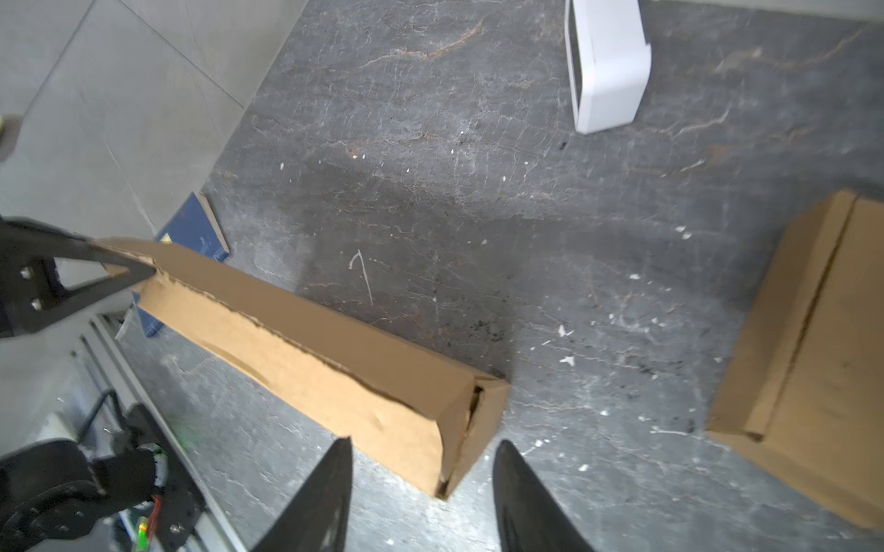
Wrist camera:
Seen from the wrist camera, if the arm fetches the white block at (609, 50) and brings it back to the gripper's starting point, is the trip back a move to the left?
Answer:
Yes.
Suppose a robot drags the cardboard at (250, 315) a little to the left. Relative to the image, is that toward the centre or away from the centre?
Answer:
Away from the centre.
